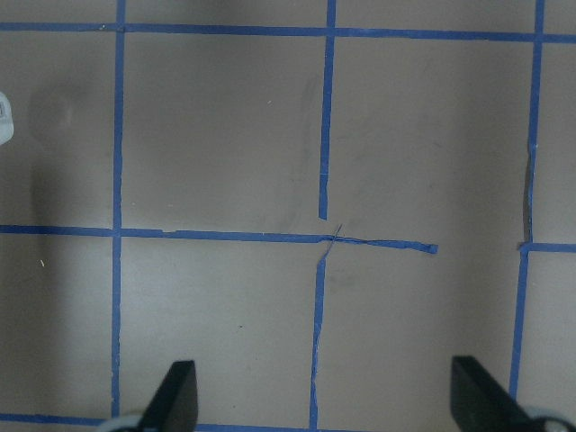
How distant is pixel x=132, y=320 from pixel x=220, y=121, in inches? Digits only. 10.2
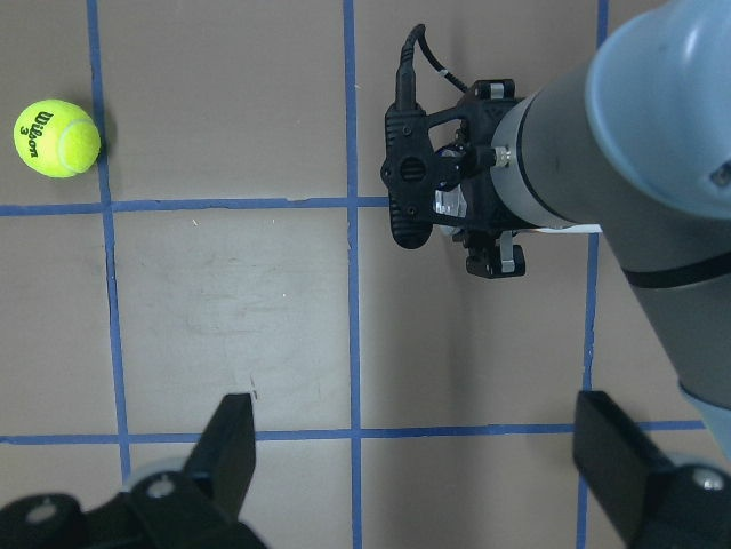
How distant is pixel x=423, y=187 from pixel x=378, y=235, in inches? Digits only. 8.8
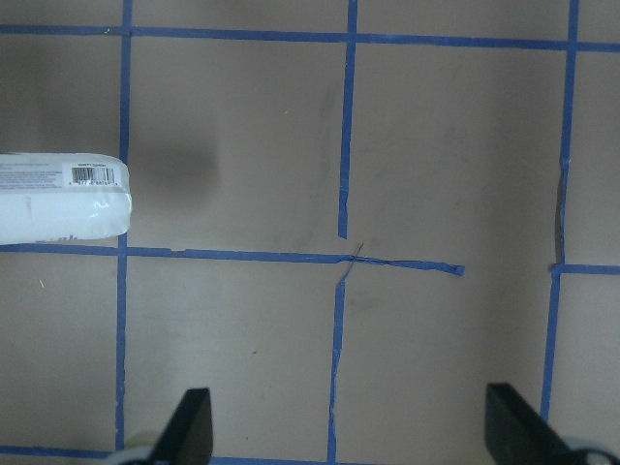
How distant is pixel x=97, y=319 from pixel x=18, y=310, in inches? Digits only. 3.5
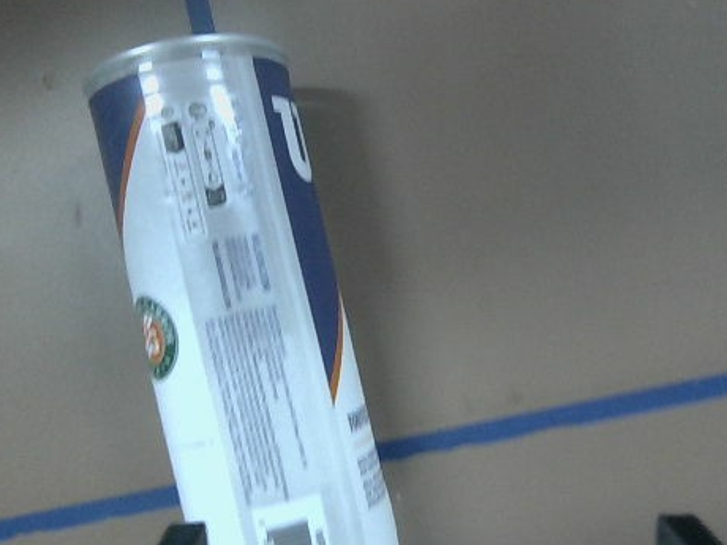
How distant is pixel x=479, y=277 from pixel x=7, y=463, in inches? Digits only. 8.6
